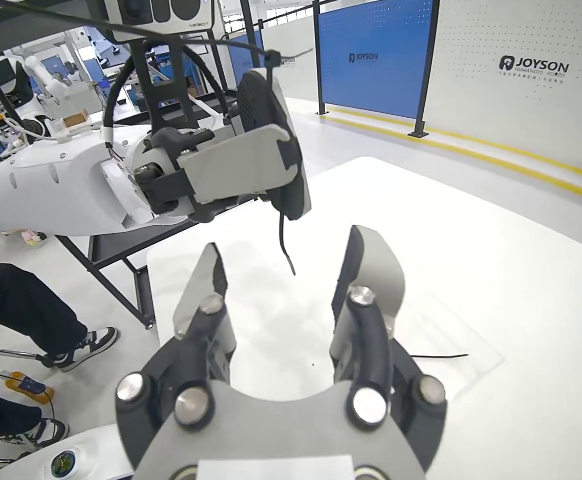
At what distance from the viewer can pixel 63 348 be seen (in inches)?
31.92

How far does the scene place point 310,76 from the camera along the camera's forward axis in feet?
10.747

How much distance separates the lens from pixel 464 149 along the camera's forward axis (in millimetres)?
1789

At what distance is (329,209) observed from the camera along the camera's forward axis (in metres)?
0.474

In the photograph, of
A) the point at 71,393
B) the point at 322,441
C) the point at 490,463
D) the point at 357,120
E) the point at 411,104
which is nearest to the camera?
the point at 322,441

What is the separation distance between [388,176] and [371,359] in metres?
0.533

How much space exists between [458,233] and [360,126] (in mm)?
2604

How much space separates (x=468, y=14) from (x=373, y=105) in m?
1.137

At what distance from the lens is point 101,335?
92.6 cm

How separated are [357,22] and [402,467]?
3.201 m

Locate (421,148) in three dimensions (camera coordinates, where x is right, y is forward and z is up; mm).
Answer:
(1112, 1943, 766)

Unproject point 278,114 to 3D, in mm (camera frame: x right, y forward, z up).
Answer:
(-5, 84, 45)

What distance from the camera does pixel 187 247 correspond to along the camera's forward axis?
45.4 centimetres

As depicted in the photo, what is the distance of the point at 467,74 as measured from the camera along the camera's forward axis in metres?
1.675

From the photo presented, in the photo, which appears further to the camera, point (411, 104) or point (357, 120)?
point (357, 120)

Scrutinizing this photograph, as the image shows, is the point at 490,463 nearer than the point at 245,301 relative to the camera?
Yes

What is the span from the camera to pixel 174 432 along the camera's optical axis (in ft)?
0.181
